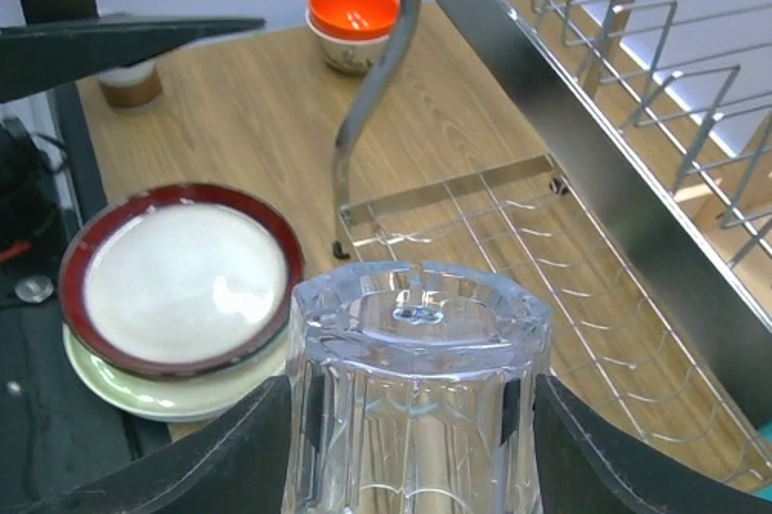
In the real world, how wide is the plate at (177,281) in cm?
It's about 19.8 cm across.

From where this photo was taken, how far away is the plate at (177,281) in cm?
Estimated at 53.0 cm.

